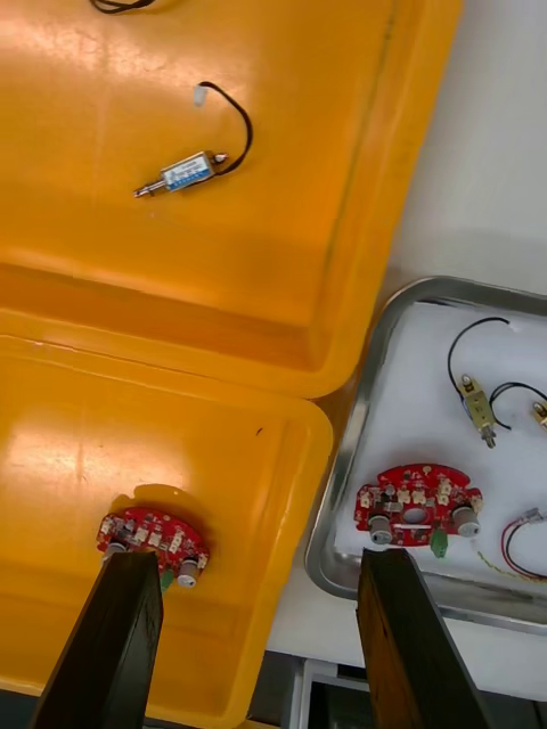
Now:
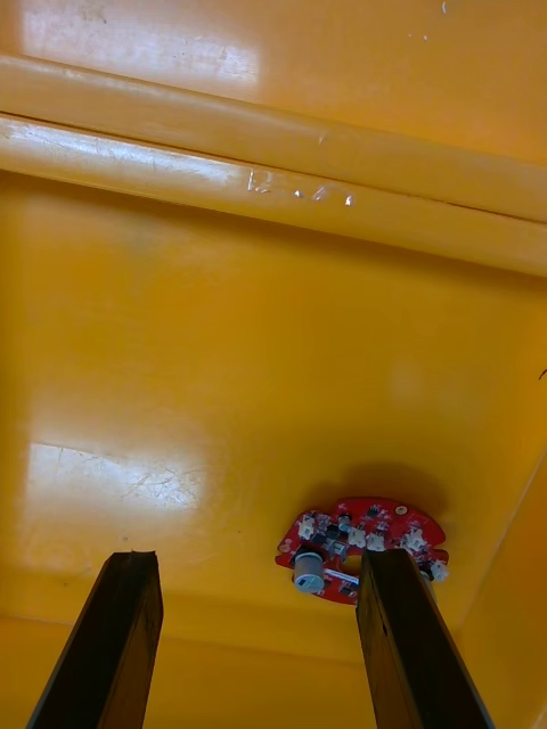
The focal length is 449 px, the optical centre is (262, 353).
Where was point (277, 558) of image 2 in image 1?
[98, 546]
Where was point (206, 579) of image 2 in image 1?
[54, 558]
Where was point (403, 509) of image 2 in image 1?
[168, 517]
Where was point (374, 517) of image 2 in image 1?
[151, 521]
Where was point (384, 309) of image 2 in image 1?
[144, 387]
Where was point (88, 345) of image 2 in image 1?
out of view
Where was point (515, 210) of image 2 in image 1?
[141, 358]
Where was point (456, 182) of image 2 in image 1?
[106, 344]
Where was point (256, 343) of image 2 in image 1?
[66, 404]
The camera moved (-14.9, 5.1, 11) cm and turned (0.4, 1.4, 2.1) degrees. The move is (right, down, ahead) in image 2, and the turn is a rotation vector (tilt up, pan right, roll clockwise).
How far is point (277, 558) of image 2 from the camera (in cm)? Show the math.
In image 1: (98, 546)
Lens distortion: small
With the camera's turn undone = (98, 546) rotated by (-0.4, -1.4, -2.1) degrees = (92, 558)
Shift in x = 92 - 277 = -185 px
Pixels from centre = 92 - 262 = -170 px
Depth = (focal length * move right - pixels from centre * move ahead) / shift = (449 * (-14.9) - (-170) * 11) / (-185) = (-6690.1 - (-1870)) / (-185) = -4820.1 / (-185) = 26.1 cm
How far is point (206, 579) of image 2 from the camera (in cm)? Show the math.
In image 1: (54, 558)
Lens distortion: small
With the camera's turn undone = (54, 558) rotated by (-0.4, -1.4, -2.1) degrees = (48, 572)
Shift in x = 48 - 206 = -158 px
Pixels from centre = 48 - 262 = -214 px
Depth = (focal length * move right - pixels from centre * move ahead) / shift = (449 * (-14.9) - (-214) * 11) / (-158) = (-6690.1 - (-2354)) / (-158) = -4336.1 / (-158) = 27.4 cm
